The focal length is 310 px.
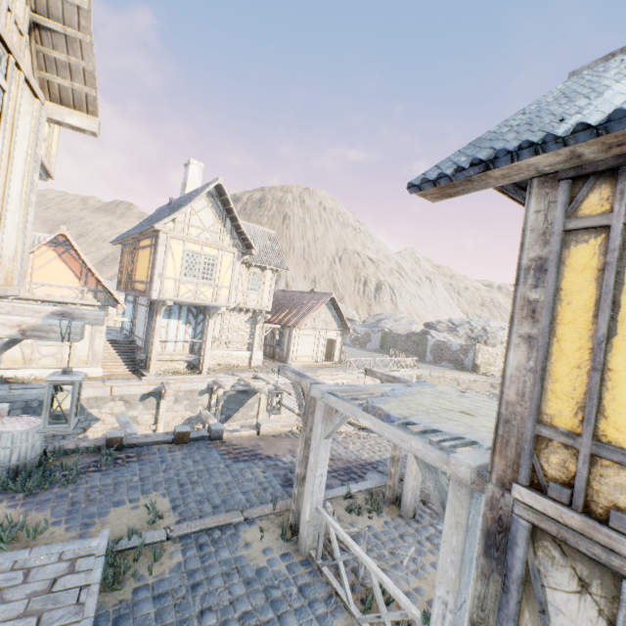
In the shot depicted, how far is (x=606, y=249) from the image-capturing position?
2.47 meters

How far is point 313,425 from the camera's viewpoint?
5793 millimetres

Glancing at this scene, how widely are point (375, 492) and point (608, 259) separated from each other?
6.83m

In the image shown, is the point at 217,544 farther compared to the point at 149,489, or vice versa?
the point at 149,489

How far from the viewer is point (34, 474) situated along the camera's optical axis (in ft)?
21.5

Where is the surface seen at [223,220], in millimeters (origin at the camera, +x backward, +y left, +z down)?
(-15977, 4568, -4718)

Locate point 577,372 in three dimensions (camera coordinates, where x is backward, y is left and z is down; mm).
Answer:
(-2543, -2150, 481)

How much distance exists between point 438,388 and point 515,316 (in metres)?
3.91

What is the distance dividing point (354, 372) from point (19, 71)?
22.7 meters

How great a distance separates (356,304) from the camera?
7056 cm

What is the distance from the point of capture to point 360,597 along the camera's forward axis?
494 cm

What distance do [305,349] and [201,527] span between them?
19593 mm

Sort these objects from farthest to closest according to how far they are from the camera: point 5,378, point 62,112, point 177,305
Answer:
point 177,305 → point 5,378 → point 62,112

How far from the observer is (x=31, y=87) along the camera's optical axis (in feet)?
14.0

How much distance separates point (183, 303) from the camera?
16.7 metres

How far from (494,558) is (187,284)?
14991mm

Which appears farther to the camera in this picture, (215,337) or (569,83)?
(215,337)

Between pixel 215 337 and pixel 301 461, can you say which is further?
pixel 215 337

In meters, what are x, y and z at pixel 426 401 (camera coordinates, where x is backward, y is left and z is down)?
(-5.26, -1.92, 1.49)

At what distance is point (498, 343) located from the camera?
1610 inches

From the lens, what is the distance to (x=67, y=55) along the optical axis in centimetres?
486

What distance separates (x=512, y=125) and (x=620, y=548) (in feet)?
13.5

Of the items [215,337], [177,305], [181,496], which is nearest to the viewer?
[181,496]
